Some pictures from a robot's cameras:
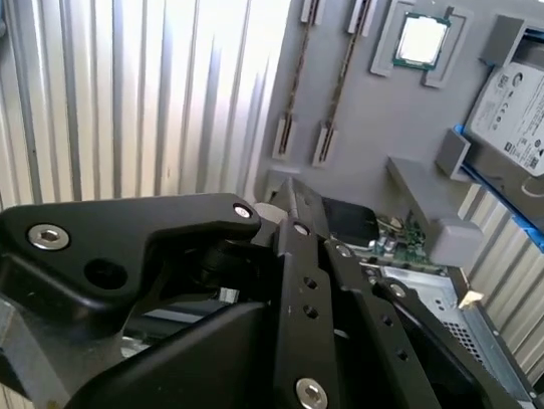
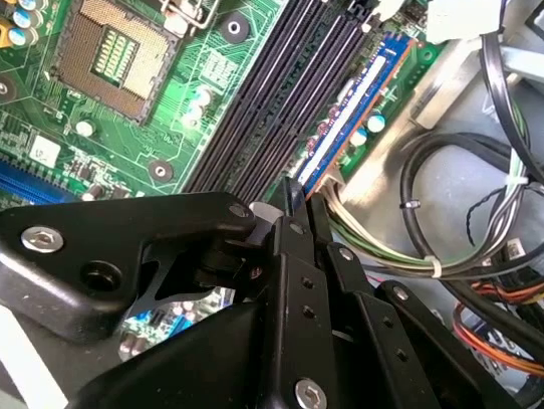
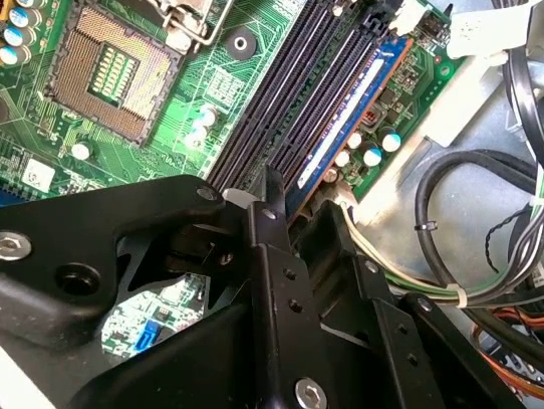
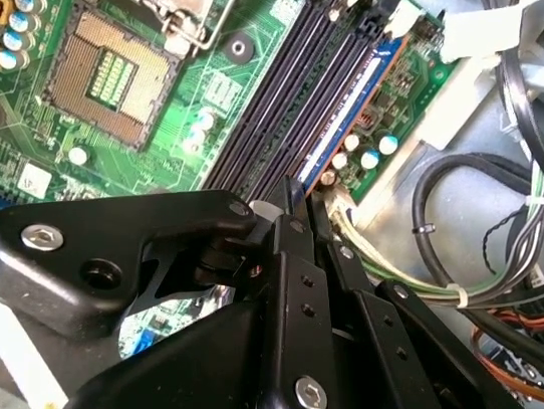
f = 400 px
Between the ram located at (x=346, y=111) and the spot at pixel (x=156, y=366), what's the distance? 4.5 inches
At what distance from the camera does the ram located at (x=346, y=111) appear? 5.9 inches
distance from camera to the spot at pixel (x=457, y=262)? 8.4 inches
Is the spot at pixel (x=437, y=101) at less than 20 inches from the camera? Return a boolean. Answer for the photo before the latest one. True
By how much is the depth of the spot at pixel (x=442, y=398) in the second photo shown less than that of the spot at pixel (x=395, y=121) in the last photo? 3.2 inches
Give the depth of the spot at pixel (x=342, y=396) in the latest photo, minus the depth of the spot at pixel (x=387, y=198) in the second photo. -5.5 inches
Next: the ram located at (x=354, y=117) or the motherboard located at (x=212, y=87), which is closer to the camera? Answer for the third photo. The ram
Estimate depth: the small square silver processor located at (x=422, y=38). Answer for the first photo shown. 12.0 inches
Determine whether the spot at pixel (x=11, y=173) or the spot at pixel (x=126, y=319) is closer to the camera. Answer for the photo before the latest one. The spot at pixel (x=11, y=173)
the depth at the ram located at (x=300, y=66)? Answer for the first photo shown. 12.5 inches
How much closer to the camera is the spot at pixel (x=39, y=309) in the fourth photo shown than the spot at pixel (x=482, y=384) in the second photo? 0.9 inches
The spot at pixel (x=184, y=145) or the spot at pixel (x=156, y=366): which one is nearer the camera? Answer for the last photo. The spot at pixel (x=156, y=366)
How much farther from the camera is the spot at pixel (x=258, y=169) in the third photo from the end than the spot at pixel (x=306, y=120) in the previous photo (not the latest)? 1.0 inches
